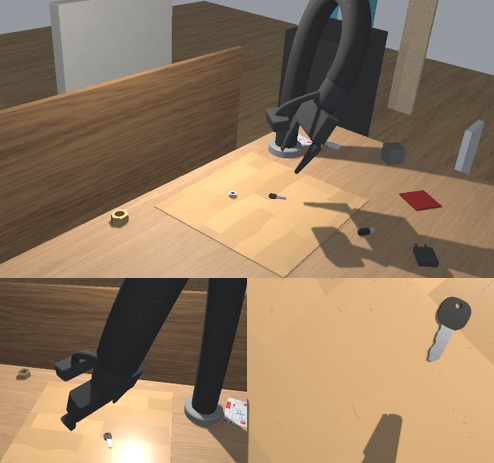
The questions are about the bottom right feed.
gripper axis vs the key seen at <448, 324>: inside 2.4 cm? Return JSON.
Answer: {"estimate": false}
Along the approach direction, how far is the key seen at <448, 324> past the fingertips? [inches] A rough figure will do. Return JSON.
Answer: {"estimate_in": 4}
